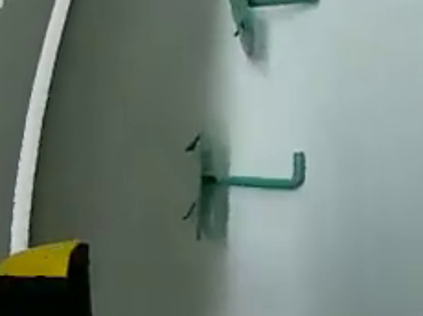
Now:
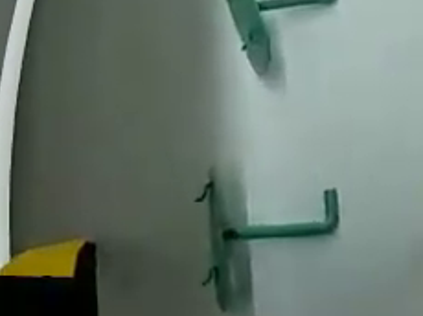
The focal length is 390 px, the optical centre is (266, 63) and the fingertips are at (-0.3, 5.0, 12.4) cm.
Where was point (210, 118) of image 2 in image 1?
[205, 89]
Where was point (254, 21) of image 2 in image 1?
[244, 14]
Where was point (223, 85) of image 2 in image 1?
[217, 65]
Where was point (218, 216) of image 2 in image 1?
[203, 165]
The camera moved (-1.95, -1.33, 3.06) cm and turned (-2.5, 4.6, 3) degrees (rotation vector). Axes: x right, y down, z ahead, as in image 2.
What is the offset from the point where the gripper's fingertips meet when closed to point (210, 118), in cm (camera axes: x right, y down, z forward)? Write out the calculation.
Match in image 1: (205, 89)
Lens distortion: small
Corrected for the turn = (205, 89) rotated by (2.5, -4.6, -3) degrees = (174, 76)
Disparity in y = 76 - 118 = -42 px
Pixels from centre = 76 - 63 = 13 px
Depth = (focal length * move down - pixels from centre * move ahead) / disparity = (390 * (-1.33) - 13 * 3.06) / (-42) = (-518.7 - 39.78) / (-42) = -558.48 / (-42) = 13.3 cm
Right of the camera = (x - centre x) * depth / focal length = (210 - 266) * 13.3 / 390 = -1.9 cm
Down from the camera = (y - centre y) * depth / focal length = (118 - 63) * 13.3 / 390 = 1.9 cm
From the fingertips = (right, down, depth) - fingertips = (-1.9, 1.9, 13.3) - (-0.3, 5.0, 12.4) = (-1.6, -3.1, 0.9) cm
Between the fingers? no
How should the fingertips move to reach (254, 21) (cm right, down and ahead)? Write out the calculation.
Match in image 1: (244, 14)
Lens distortion: small
Corrected for the turn = (244, 14) rotated by (2.5, -4.6, -3) degrees = (209, -2)
Disparity in x = 209 - 254 = -45 px
Pixels from centre = 209 - 266 = -57 px
Depth = (focal length * move right - pixels from centre * move ahead) / disparity = (390 * (-1.95) - (-57) * 3.06) / (-45) = (-760.5 - (-174.42)) / (-45) = -586.08 / (-45) = 13.0 cm
Right of the camera = (x - centre x) * depth / focal length = (254 - 266) * 13.0 / 390 = -0.4 cm
Down from the camera = (y - centre y) * depth / focal length = (21 - 63) * 13.0 / 390 = -1.4 cm
From the fingertips = (right, down, depth) - fingertips = (-0.4, -1.4, 13.0) - (-0.3, 5.0, 12.4) = (-0.1, -6.4, 0.6) cm
Between the fingers? no
